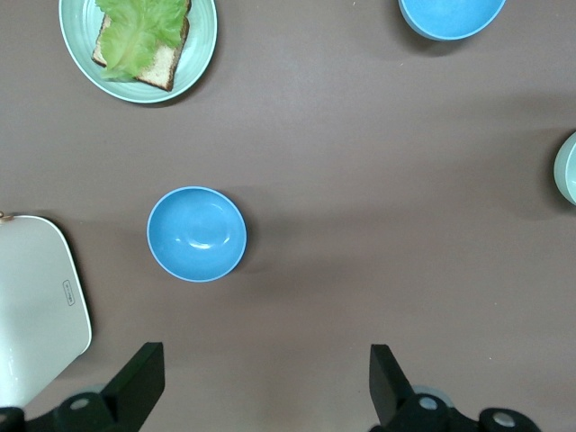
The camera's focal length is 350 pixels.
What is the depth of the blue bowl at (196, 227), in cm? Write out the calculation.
Real span ≈ 13.3 cm
Edge pixels: (147, 234), (246, 234)
Apparent span = 246 − 147 = 99 px
Depth = focal length × real span ÷ apparent span = 350 × 13.3 ÷ 99 = 47.0 cm
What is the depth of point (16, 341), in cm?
39.2
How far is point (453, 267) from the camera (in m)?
0.538
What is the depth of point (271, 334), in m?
0.561
